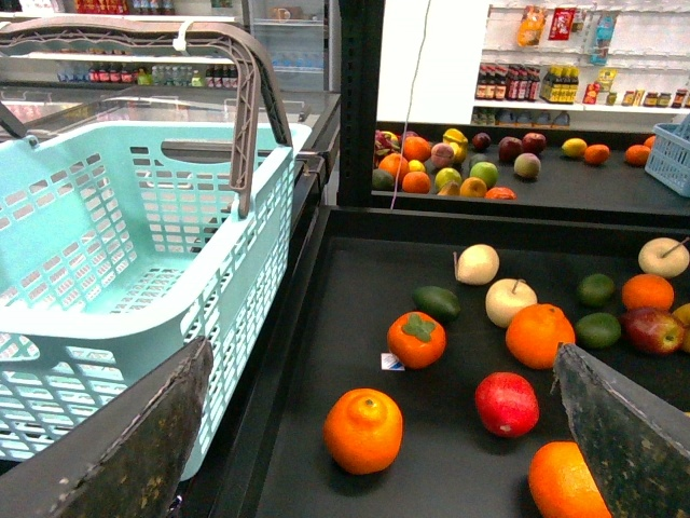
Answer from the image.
viewer distance to the spot at (41,420): 28.0 centimetres.
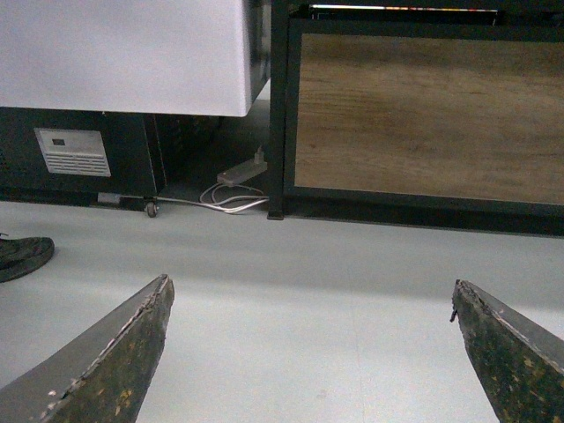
viewer distance to the spot at (278,411): 60.5 centimetres.
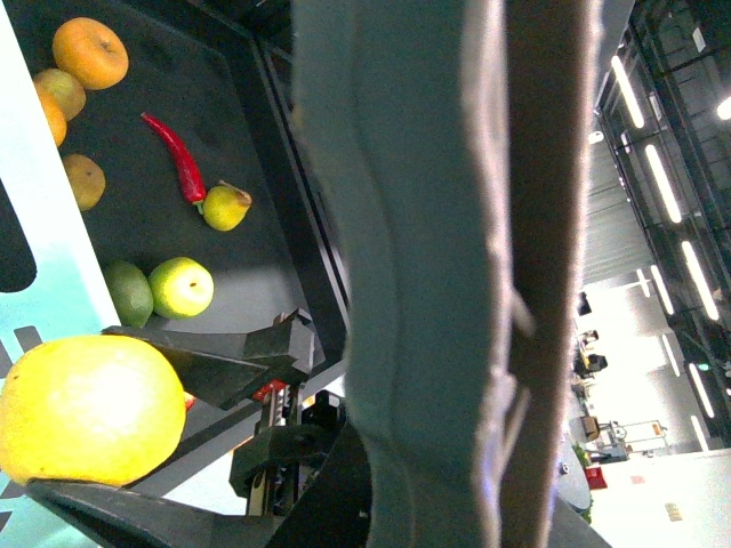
viewer distance to the spot at (468,508): 6.0 centimetres.
